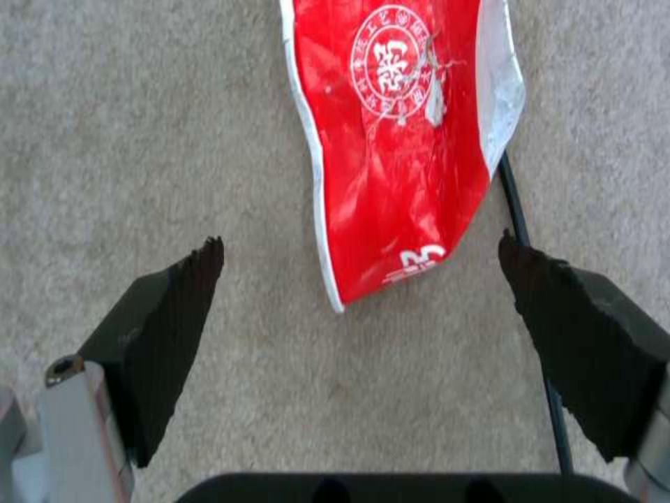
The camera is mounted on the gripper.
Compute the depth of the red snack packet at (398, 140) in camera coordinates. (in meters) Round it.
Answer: 0.16 m.
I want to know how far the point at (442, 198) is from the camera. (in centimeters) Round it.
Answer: 16 cm.
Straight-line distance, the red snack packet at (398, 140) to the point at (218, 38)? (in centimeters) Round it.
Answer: 10 cm.
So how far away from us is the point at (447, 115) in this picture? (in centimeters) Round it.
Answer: 16 cm.
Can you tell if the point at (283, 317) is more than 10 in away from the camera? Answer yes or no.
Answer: No.
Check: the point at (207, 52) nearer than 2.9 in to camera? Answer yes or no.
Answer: No.
